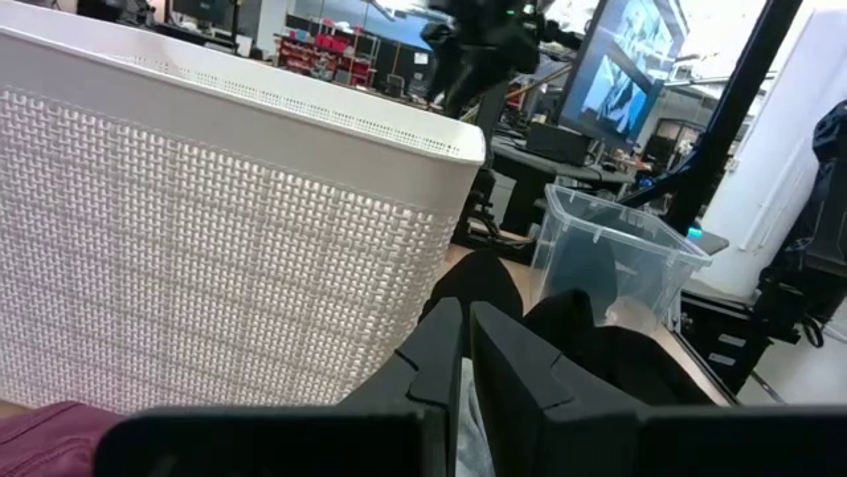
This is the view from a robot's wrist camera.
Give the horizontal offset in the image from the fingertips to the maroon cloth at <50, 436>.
From here, 20.5cm to the left.
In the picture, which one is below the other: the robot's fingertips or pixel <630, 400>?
Pixel <630, 400> appears below the robot's fingertips in the picture.
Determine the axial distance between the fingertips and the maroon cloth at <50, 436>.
Still 7.4cm.
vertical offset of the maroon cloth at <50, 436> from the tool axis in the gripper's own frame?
Jog 11.4cm down.
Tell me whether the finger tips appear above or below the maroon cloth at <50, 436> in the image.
In the image, the finger tips are above the maroon cloth at <50, 436>.
